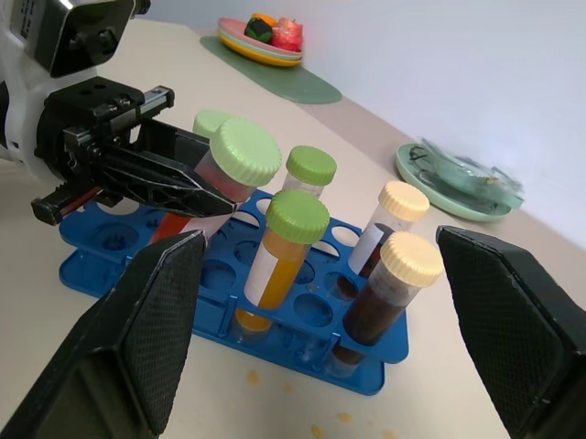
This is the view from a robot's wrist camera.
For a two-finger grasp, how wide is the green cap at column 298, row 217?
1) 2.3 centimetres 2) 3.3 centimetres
2) 3.3 centimetres
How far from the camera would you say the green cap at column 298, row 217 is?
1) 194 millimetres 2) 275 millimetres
1) 194 millimetres
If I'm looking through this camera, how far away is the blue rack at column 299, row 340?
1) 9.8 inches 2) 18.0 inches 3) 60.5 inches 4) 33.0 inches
1) 9.8 inches
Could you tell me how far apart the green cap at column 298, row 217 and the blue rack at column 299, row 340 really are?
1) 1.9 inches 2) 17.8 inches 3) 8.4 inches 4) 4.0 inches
4) 4.0 inches
